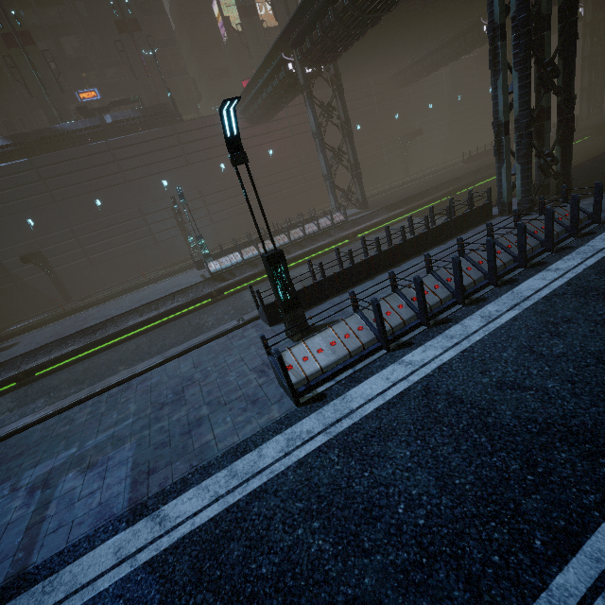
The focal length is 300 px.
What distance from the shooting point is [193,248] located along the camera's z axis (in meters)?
27.6

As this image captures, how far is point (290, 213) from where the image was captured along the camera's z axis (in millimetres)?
36000

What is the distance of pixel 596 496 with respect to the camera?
3254 mm

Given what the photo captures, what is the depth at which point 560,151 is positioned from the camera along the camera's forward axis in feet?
40.3

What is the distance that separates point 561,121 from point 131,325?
2145 centimetres

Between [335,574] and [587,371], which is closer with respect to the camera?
[335,574]

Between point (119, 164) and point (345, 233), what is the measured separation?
22.5 meters

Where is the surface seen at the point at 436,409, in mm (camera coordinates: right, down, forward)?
(2163, 1735, 4891)

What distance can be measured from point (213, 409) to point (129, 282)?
2564cm

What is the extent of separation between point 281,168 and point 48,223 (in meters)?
22.9

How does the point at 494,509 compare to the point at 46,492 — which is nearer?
the point at 494,509

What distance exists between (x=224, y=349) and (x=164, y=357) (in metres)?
3.17

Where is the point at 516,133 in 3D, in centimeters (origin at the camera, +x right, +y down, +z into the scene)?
(784, -618, 1108)

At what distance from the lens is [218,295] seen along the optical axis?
1803 centimetres

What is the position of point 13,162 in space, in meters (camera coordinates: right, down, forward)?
(-23.67, -11.51, 24.80)

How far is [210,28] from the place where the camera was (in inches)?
1553

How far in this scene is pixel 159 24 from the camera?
34438 mm

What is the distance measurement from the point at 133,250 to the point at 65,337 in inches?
604

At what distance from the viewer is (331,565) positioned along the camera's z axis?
3.40 meters

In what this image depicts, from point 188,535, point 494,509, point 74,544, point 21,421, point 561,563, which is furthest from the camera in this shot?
point 21,421

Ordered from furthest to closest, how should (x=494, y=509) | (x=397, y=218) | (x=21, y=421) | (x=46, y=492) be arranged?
1. (x=397, y=218)
2. (x=21, y=421)
3. (x=46, y=492)
4. (x=494, y=509)

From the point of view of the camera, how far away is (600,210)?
9.09 m

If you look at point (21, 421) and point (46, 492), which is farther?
point (21, 421)
